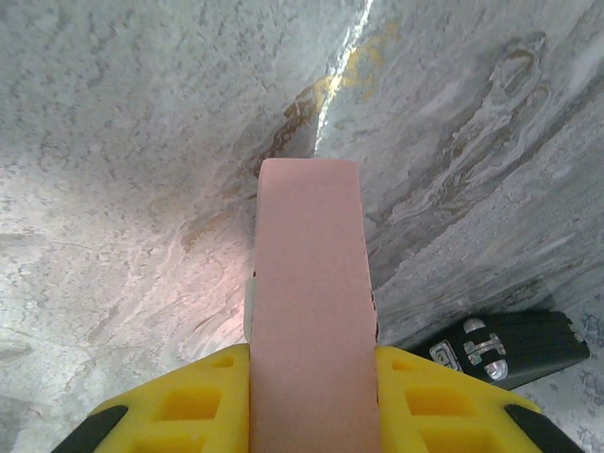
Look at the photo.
Input: Is pixel (331, 260) more distant from the camera than 6 centimeters?
Output: Yes.
Input: What's the spatial distance between pixel (571, 361) and pixel (429, 378)?
Output: 49.1 centimeters.
Input: Give me the direct distance from pixel (25, 117) to pixel (275, 350).
Output: 9.4 centimeters.
Input: In this photo, does pixel (248, 72) lie less than 5 centimeters from the point the shot was taken from?
Output: No.
